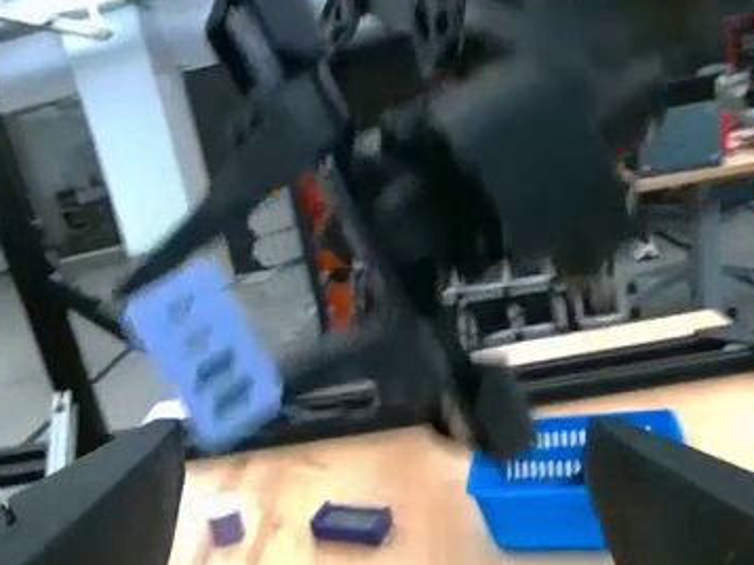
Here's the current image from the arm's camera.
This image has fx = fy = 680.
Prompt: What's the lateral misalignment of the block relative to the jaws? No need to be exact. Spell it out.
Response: left by forty-two millimetres

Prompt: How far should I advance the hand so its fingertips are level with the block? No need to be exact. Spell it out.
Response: eighty-one millimetres

